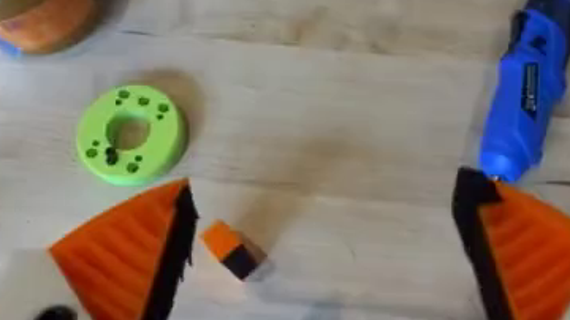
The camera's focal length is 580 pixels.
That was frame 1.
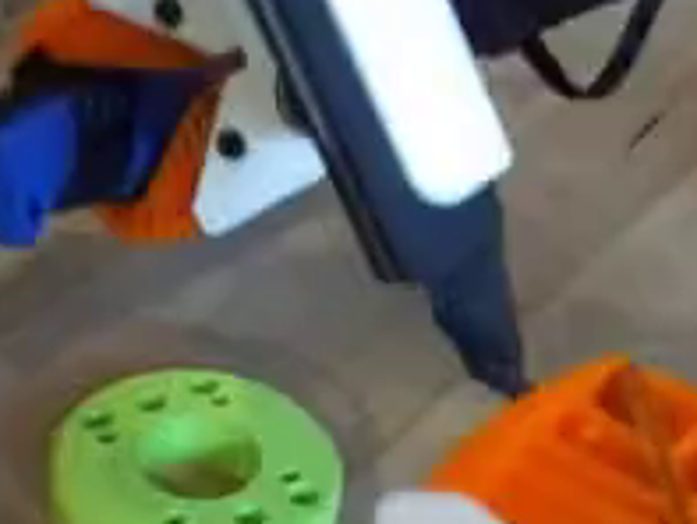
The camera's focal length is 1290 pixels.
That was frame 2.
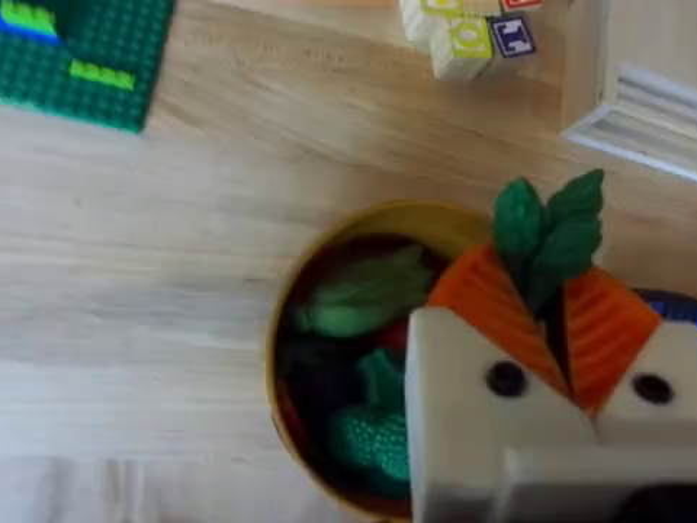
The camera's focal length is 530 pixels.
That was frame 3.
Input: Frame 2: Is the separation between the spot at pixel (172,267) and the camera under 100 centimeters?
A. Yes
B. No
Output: A. Yes
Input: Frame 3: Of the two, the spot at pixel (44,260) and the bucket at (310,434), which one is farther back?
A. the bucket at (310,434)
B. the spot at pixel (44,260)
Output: B. the spot at pixel (44,260)
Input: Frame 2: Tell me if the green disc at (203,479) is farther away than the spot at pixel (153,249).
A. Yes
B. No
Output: B. No
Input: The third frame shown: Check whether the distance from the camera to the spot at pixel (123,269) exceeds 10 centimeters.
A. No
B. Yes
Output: B. Yes
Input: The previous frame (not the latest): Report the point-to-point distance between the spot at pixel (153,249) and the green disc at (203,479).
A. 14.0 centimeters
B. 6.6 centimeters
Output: A. 14.0 centimeters
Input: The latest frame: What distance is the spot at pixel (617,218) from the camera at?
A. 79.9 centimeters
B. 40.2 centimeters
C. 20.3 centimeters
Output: B. 40.2 centimeters
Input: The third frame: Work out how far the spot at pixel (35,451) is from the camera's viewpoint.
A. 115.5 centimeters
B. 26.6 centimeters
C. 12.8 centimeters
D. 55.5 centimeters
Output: B. 26.6 centimeters
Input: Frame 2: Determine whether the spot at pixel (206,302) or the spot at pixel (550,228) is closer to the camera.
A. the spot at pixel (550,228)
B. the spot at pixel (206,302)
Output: B. the spot at pixel (206,302)
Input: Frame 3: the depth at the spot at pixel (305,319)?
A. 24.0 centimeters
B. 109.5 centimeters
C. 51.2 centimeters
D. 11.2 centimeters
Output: A. 24.0 centimeters
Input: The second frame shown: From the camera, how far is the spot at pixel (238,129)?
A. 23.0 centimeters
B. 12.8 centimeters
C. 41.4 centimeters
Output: C. 41.4 centimeters
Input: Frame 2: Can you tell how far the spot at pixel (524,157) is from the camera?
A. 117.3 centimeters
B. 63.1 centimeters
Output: B. 63.1 centimeters
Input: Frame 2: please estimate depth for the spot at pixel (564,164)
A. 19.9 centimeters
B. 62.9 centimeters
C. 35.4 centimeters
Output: B. 62.9 centimeters
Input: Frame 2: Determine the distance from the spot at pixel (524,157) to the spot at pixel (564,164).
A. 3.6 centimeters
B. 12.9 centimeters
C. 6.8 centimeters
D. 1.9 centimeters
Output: D. 1.9 centimeters
